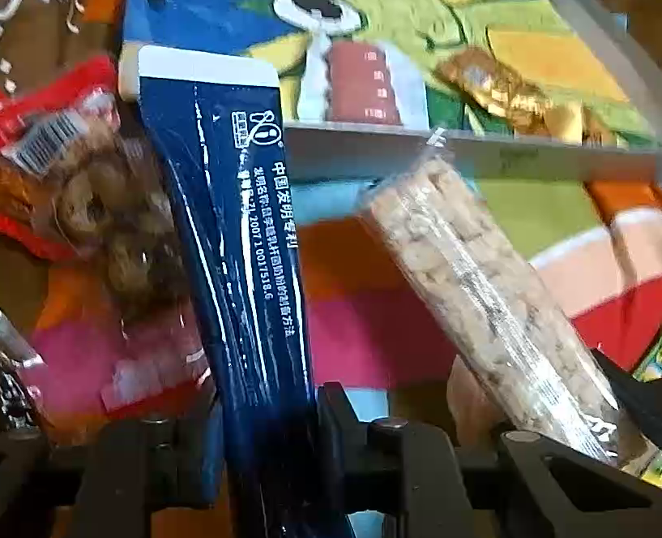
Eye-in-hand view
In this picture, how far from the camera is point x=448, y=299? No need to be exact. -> Approximately 19 cm.
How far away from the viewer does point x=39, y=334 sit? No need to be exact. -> Approximately 19 cm.
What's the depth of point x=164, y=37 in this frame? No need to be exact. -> Approximately 27 cm.
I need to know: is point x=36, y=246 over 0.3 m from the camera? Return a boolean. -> False
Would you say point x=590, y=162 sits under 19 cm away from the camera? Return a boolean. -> False
